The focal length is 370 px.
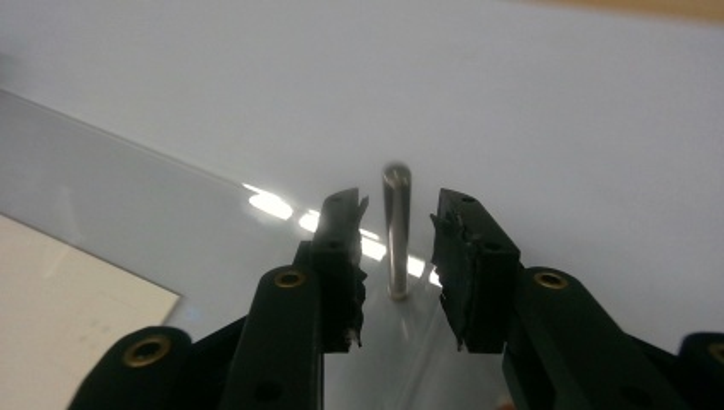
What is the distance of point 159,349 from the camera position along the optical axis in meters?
0.059

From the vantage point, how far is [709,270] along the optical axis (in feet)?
0.414

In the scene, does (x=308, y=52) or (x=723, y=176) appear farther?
(x=308, y=52)

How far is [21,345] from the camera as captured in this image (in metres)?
0.139

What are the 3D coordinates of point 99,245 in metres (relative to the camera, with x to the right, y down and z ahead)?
(-0.114, 0.017, 0.161)

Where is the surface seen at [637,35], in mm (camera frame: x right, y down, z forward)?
(148, -91, 196)

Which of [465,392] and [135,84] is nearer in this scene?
[465,392]

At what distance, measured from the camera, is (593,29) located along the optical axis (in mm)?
203

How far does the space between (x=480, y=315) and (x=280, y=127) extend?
0.144 metres

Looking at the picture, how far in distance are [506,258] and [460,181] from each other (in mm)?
88

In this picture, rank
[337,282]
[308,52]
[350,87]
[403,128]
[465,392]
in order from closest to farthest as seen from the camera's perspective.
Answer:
[337,282], [465,392], [403,128], [350,87], [308,52]

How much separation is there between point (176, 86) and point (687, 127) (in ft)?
0.855

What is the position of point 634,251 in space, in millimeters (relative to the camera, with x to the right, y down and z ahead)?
(99, 17, 133)

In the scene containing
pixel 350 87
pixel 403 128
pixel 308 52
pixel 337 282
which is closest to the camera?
pixel 337 282

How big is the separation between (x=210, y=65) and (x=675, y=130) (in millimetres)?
244

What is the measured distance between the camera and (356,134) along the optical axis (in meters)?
0.181

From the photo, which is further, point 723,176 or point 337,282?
point 723,176

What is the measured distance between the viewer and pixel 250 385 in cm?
4.9

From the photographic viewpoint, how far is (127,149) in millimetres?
193

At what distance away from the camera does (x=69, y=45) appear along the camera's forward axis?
0.857ft

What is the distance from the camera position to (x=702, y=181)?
14.5 cm

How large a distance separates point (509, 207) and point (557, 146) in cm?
4.1

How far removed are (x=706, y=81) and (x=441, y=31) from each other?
0.131 meters
